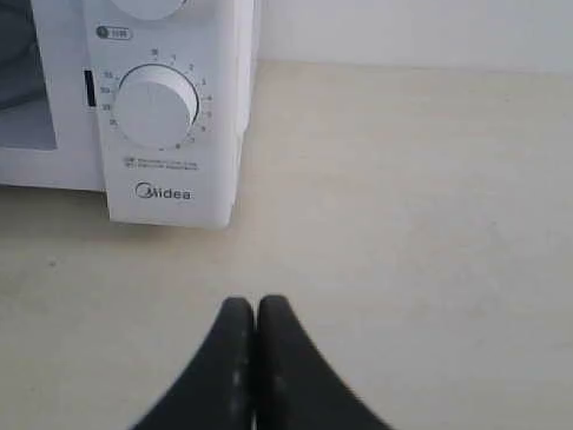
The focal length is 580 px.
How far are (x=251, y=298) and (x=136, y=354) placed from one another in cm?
7.9

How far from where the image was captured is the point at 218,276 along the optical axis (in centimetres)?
38.6

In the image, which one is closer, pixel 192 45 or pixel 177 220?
pixel 192 45

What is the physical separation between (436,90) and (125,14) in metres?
0.412

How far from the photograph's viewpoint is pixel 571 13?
0.616 metres

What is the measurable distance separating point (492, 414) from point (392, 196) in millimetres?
190

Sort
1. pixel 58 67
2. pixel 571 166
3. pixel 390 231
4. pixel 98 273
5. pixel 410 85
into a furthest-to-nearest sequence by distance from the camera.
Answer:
pixel 410 85, pixel 571 166, pixel 390 231, pixel 98 273, pixel 58 67

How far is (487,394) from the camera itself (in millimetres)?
330

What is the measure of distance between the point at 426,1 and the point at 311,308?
392mm

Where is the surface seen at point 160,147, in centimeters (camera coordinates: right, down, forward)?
(-7.7, -4.1, 35.1)

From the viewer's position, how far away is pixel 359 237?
0.425 m

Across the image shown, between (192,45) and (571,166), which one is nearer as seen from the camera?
(192,45)

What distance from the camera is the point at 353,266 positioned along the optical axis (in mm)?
401

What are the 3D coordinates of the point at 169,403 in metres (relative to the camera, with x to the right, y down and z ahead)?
(-0.016, 0.025, 0.079)

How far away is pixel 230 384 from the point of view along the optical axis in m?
0.084

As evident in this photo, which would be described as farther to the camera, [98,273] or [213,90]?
[98,273]

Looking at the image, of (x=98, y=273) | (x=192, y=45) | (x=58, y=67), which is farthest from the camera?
(x=98, y=273)

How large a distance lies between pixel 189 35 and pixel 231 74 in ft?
0.107

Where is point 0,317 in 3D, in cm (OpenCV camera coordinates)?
(-17.2, 6.2, 34.8)

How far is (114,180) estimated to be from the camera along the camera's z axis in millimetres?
371

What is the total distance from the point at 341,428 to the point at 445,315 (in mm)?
315

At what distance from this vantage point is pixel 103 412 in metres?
0.304

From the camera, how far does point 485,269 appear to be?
409 millimetres
